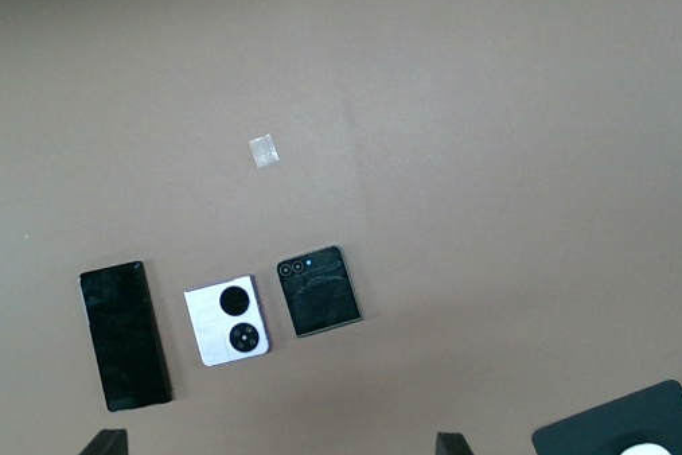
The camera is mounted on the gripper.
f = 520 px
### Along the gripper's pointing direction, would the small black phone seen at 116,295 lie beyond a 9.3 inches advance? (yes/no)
yes

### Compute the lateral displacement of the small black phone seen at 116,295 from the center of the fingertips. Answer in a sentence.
That's 8.1 inches to the left.

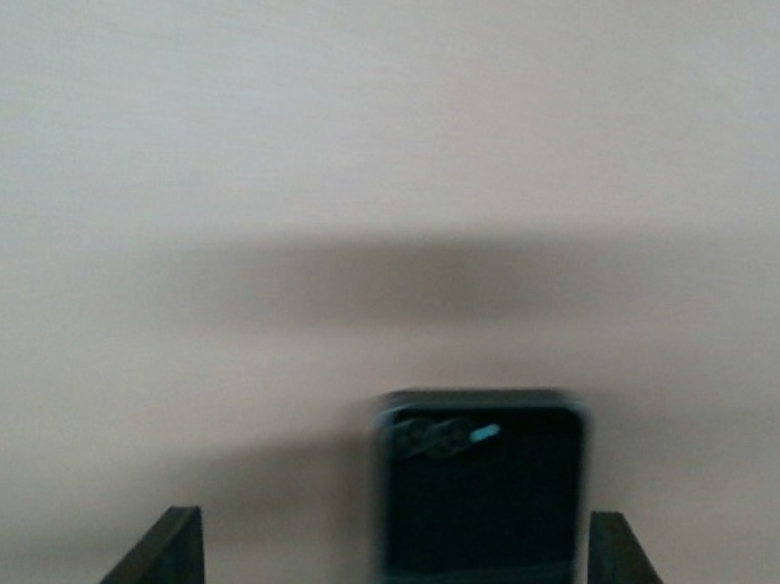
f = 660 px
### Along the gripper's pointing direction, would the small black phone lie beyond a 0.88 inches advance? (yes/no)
yes

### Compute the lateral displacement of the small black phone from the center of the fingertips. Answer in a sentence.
That's 0.9 inches to the right.

